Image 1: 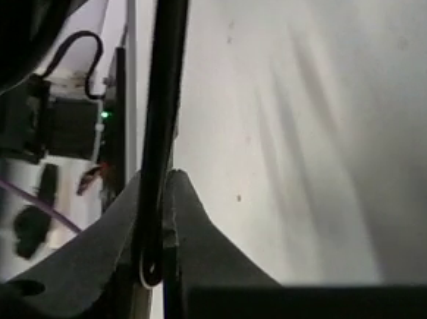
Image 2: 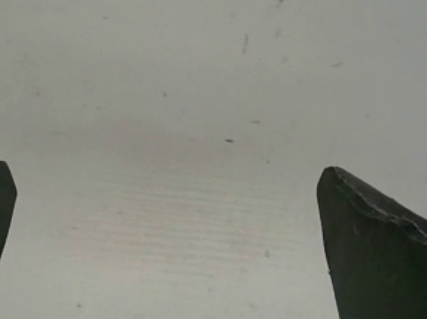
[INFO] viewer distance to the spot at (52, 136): 36 cm.
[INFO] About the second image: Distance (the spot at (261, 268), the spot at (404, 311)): 26 cm.
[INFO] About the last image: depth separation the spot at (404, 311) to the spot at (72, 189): 25 cm.
